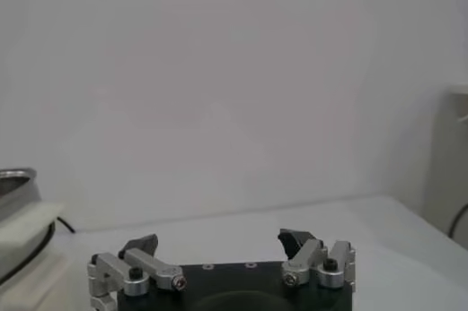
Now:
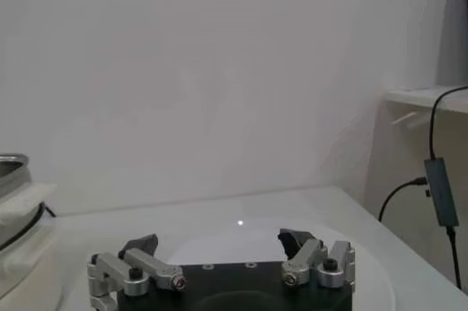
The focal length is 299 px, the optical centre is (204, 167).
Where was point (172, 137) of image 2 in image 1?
[199, 144]
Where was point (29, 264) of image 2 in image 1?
[30, 306]
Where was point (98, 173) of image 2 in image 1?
[118, 185]
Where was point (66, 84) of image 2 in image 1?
[83, 89]
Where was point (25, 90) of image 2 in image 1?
[40, 97]
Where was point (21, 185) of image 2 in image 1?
[24, 206]
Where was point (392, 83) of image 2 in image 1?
[459, 73]
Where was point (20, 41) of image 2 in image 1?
[34, 45]
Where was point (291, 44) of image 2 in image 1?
[334, 33]
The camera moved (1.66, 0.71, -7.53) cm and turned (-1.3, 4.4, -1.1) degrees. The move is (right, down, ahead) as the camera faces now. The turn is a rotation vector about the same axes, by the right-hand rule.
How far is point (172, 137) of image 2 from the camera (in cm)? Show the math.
Match in image 1: (199, 144)
Lens distortion: small
Corrected for the turn = (199, 144) rotated by (1.3, -4.4, 1.1) degrees = (176, 137)
Disparity in x = 176 - 172 = 4 px, too small to triangulate
Depth ≈ 68.4 cm
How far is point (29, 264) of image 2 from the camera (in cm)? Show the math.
Match in image 1: (30, 306)
Lens distortion: small
Corrected for the turn = (30, 306) rotated by (1.3, -4.4, 1.1) degrees = (-3, 301)
Disparity in y = 301 - 264 = 37 px
Pixels from centre = 301 - 167 = 134 px
Depth = (focal length × move down - pixels from centre × move ahead) / disparity = (299 × 0.71 - 134 × (-7.53)) / 37 = (212.29 - (-1009.02)) / 37 = 1221.31 / 37 = 33.0 cm
